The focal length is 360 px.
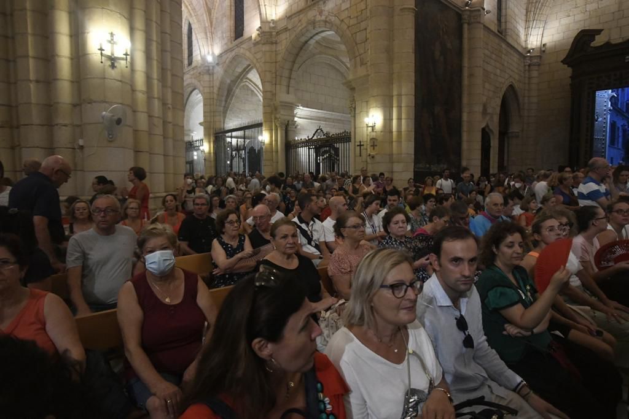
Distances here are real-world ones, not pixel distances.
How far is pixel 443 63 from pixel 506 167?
8387 millimetres

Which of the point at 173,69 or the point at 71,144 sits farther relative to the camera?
the point at 173,69

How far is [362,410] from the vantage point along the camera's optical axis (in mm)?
1654

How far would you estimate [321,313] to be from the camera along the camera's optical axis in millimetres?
3012

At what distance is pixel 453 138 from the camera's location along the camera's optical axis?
46.2ft

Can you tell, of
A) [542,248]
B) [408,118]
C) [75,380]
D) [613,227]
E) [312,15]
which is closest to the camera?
[75,380]

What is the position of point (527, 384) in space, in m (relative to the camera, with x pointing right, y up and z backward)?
(1.40, -1.15, -2.35)

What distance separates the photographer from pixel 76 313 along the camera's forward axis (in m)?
3.00

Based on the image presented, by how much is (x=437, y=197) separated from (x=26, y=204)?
20.3 ft

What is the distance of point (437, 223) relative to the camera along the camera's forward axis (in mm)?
4812

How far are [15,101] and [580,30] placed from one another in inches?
830

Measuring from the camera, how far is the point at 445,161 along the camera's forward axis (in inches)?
543

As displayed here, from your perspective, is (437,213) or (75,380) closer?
(75,380)

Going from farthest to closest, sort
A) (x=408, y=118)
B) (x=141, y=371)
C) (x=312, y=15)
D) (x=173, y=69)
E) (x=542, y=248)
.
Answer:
(x=312, y=15), (x=408, y=118), (x=173, y=69), (x=542, y=248), (x=141, y=371)

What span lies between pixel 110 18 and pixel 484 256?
6.80m

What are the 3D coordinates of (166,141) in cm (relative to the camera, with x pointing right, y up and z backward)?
(-320, 148, -779)

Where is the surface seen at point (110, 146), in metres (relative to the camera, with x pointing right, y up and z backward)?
(-3.50, 1.08, -6.18)

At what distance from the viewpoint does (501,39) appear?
16.1 m

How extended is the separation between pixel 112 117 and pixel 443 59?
38.1ft

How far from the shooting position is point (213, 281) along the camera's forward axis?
159 inches

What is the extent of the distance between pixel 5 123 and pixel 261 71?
11712 millimetres

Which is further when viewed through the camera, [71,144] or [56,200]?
[71,144]

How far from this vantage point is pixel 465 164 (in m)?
14.4
